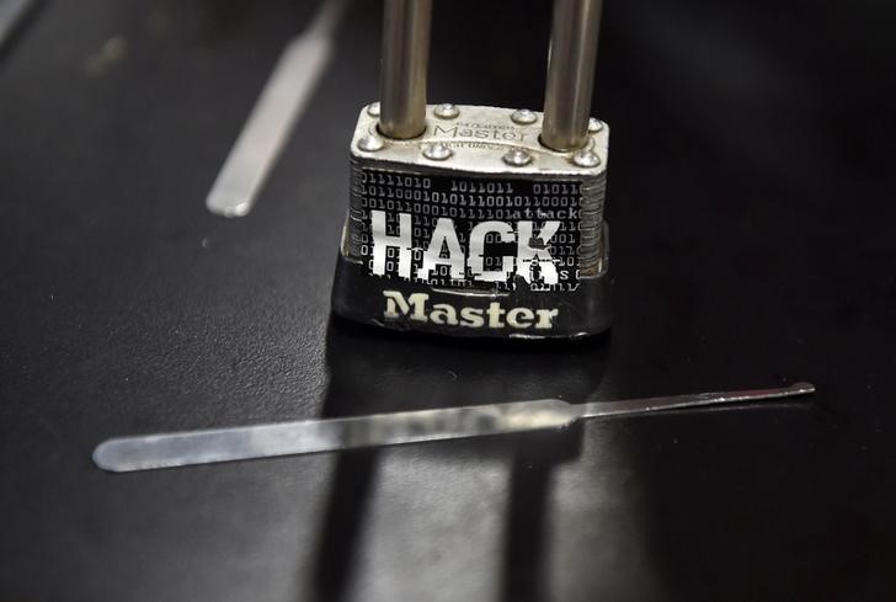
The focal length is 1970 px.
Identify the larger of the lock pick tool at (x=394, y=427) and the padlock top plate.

I'd go with the lock pick tool.

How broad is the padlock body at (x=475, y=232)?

Close to 1.6in.

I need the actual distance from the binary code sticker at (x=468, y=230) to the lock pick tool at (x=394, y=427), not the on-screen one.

Roughly 1.3in in a straight line.

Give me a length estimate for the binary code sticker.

Around 1.4in, longest side.

